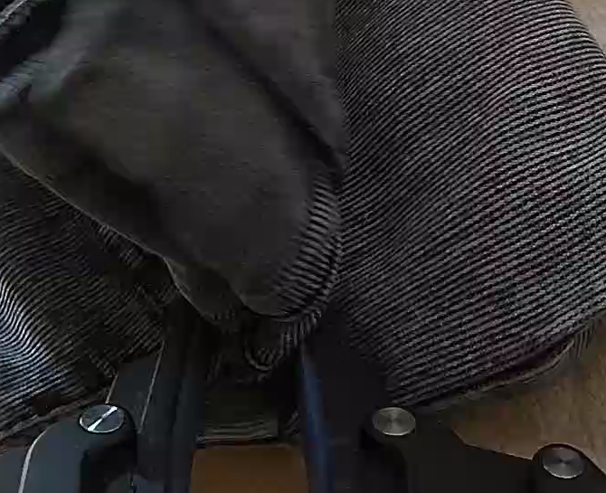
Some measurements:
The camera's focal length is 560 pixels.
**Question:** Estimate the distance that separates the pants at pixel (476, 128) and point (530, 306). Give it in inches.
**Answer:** 1.3

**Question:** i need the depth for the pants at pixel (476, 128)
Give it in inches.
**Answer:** 3.7

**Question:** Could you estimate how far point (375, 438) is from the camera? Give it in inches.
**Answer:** 3.0

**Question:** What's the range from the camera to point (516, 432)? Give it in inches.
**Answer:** 4.0

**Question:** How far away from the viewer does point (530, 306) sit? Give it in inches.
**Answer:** 3.4

